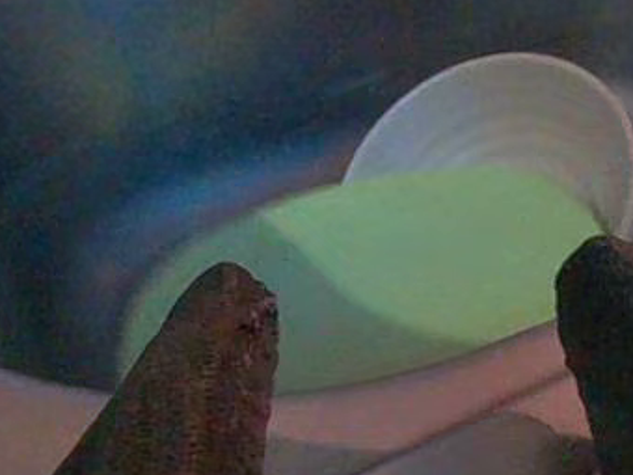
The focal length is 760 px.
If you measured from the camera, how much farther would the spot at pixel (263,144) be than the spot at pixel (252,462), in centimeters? ~41.2 cm
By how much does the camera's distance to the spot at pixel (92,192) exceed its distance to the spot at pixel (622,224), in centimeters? ~10.5 cm
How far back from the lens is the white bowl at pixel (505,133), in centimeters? ~40.8 cm
